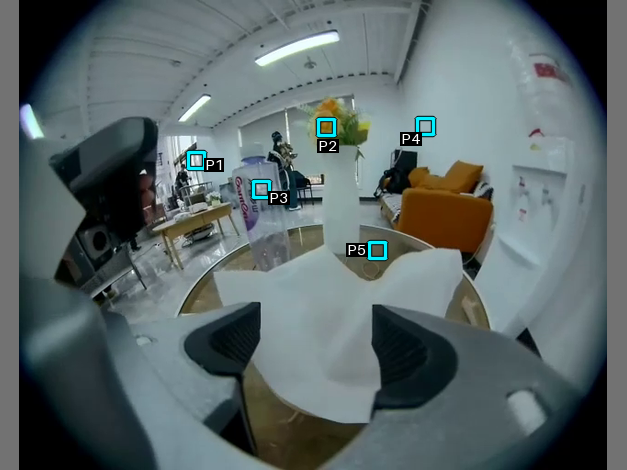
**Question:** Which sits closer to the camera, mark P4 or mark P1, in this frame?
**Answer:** mark P4

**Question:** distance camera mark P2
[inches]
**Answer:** 7.0 inches

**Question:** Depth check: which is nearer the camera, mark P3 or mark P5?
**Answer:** mark P3

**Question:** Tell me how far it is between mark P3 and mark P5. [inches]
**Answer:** 12.1 inches

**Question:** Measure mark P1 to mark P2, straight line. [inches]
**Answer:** 262.0 inches

